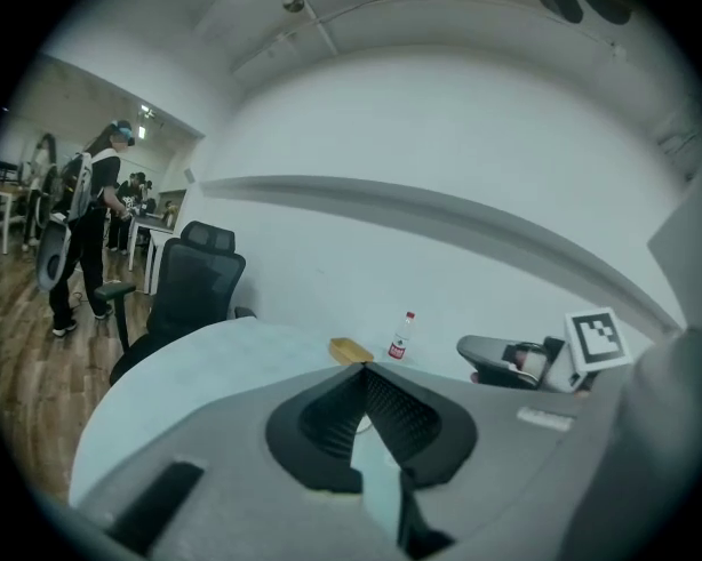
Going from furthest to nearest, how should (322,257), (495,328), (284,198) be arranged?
(284,198)
(322,257)
(495,328)

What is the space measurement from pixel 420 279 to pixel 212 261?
1243 millimetres

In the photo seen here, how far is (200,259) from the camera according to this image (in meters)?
0.895

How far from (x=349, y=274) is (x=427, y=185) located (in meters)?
0.583

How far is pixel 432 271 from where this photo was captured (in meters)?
0.776

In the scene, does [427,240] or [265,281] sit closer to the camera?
[427,240]

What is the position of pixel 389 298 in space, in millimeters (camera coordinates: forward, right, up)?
(848, 192, -92)

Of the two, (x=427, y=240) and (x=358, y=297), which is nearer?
(x=427, y=240)

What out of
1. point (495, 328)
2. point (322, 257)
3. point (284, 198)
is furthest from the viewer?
point (284, 198)

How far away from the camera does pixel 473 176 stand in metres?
0.572

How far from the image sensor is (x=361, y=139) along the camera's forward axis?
0.791 m

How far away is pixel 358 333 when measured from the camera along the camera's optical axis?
2.945 feet

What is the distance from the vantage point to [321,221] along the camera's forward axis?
3.415 feet

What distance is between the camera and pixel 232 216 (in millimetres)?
1474

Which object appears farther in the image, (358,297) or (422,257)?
(358,297)

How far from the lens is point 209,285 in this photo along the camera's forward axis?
2.999 feet

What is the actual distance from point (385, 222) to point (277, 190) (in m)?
0.948

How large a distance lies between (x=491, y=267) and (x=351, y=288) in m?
0.708

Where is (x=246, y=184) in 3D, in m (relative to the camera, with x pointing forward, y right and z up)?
(1.382, -0.997, 0.912)

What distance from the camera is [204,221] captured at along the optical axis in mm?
1781

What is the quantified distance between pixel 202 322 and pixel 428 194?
1.419 meters

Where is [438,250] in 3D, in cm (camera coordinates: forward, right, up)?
(77.2, 42.2, 14.5)

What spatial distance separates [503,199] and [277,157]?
1.391 metres
